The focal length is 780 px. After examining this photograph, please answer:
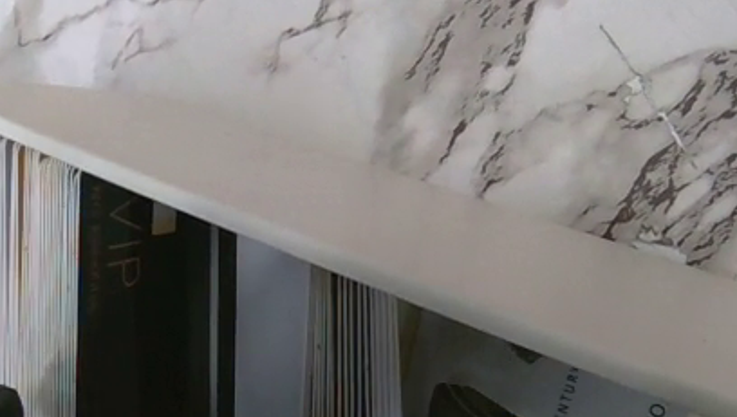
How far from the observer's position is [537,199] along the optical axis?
164mm

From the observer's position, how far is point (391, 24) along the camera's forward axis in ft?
0.57

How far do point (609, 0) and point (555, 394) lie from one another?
7.6cm

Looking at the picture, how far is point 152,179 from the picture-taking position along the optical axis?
0.10 m

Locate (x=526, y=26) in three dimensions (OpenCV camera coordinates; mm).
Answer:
(30, -35, 163)

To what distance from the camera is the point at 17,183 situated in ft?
0.47

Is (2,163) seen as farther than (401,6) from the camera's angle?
No

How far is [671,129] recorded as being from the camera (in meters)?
0.15

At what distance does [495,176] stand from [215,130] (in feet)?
0.20

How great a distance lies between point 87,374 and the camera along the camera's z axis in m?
0.14

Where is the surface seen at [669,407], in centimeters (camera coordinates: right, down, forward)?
(5.7, 3.8, 15.3)

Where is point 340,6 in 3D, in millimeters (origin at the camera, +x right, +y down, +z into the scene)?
(-7, -44, 178)

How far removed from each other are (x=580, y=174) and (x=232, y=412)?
0.09 m

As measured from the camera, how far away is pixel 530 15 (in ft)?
0.53

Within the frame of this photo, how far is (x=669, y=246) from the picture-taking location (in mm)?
156

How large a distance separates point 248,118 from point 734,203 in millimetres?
104

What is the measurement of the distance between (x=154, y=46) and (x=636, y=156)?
0.381 feet

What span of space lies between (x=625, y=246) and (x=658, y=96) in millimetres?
28

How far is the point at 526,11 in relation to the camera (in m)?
0.16

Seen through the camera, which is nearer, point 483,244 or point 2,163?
point 483,244

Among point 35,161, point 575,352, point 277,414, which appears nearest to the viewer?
point 575,352

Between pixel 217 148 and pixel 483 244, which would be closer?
pixel 483 244

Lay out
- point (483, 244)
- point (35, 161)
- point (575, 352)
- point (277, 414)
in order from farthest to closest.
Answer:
point (277, 414) > point (35, 161) > point (483, 244) > point (575, 352)
